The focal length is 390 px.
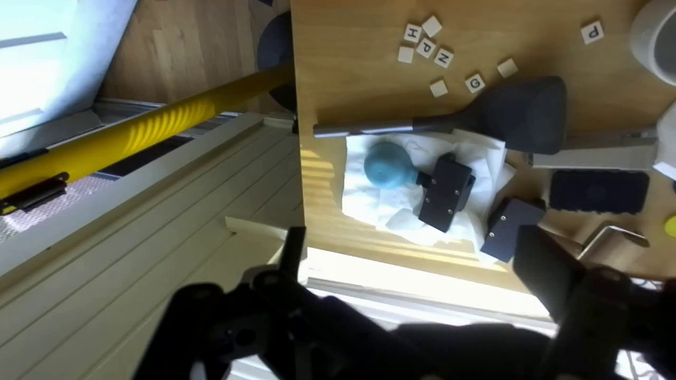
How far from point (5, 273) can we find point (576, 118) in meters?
0.952

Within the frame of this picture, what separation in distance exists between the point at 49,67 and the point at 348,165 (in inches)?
55.07

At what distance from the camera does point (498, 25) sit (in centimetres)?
46.6

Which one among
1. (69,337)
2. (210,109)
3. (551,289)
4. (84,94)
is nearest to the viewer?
(551,289)

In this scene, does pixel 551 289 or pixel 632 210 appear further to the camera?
pixel 632 210

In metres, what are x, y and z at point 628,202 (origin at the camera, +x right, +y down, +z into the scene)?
(0.360, 0.012, 0.484)

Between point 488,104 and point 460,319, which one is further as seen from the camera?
point 460,319

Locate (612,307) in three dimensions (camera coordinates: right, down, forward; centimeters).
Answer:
(6.5, 2.8, 9.3)

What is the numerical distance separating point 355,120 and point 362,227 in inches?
7.59

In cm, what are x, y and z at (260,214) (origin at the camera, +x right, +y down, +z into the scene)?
(-18.8, 5.0, 91.6)

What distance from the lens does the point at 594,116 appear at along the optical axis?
476mm

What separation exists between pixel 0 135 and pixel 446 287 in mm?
1751

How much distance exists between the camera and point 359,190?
0.611 metres

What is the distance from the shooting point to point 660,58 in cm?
36.3

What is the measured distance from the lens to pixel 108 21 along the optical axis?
4.727 feet

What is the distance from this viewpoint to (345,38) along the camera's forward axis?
20.94 inches

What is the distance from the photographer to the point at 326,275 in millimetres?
758

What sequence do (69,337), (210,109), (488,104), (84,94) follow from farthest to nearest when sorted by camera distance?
(84,94), (210,109), (69,337), (488,104)

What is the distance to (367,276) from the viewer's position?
72.5 cm

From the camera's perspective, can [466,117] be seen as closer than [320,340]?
No

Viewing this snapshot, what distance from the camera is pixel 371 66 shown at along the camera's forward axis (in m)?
0.539

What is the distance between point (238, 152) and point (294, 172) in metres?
0.254
